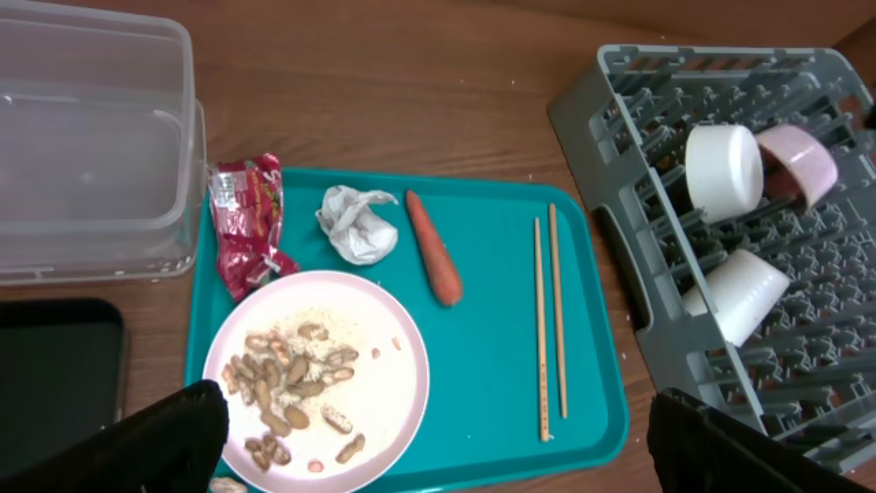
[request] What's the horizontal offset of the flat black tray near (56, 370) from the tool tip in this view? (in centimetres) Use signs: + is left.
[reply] 29.4
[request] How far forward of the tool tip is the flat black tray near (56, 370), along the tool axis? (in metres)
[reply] 0.191
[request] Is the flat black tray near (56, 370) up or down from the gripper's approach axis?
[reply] down
